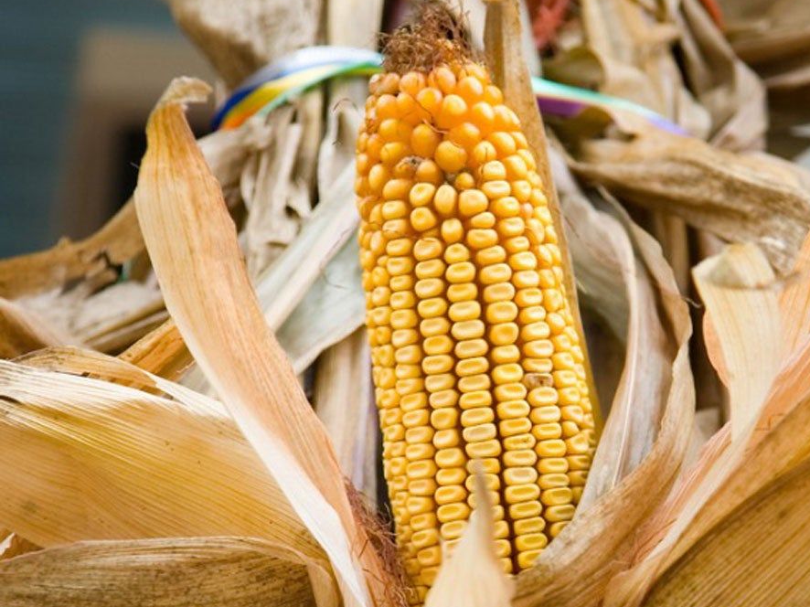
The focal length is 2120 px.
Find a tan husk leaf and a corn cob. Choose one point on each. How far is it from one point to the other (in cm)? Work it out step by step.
Tan husk leaf: at (255, 372), depth ≈ 49.4 cm
Corn cob: at (465, 313), depth ≈ 48.3 cm
Offset in the image plane ≈ 5.1 cm
Depth offset = 49.4 − 48.3 = 1.1 cm
Total distance = √(offset in the image plane² + depth offset²) = √(5.1² + 1.1²) = 5.2 cm
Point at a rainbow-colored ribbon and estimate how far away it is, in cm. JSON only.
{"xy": [363, 64], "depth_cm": 64.7}
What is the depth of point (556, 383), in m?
0.495
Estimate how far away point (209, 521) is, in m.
0.489
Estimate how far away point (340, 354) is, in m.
0.594
